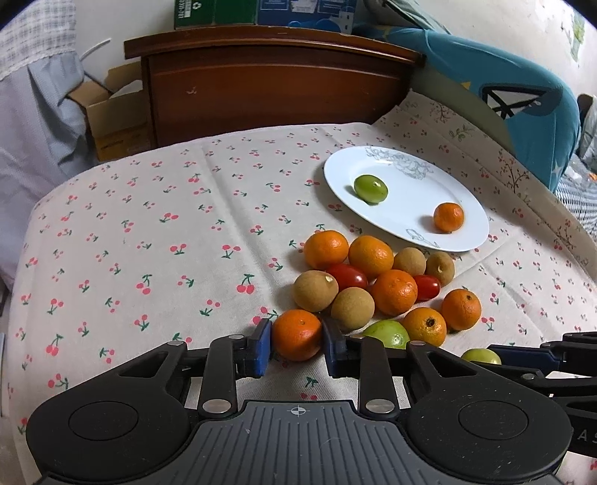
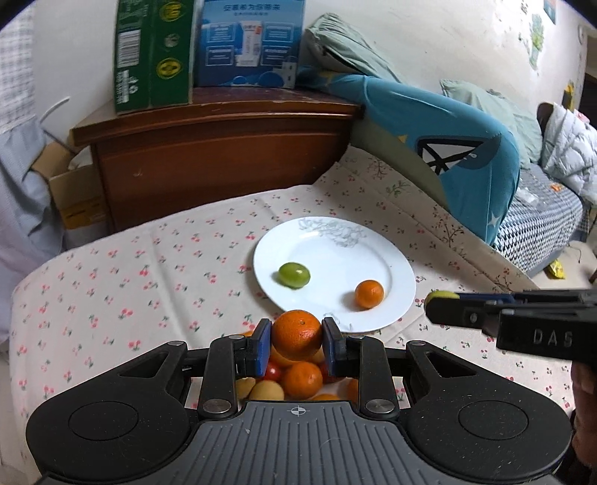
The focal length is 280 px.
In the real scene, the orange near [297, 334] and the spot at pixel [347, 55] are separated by 565 mm, point to point.
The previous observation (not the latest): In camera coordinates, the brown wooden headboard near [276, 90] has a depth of 374 mm.
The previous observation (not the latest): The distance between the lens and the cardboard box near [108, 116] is 387 mm.
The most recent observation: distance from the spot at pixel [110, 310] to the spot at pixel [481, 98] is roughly 1305 mm
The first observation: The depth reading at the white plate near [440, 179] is 334 mm.
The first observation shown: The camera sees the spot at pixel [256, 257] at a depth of 211 mm.
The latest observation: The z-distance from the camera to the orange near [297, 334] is 137 mm.
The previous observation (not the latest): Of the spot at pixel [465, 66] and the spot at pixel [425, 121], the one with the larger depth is the spot at pixel [425, 121].
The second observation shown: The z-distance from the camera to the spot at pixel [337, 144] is 500 mm.
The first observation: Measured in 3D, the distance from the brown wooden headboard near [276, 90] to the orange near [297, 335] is 382 mm.
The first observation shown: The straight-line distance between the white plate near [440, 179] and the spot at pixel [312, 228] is 218 mm.
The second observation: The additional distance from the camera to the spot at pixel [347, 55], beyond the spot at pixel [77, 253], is 154 mm.
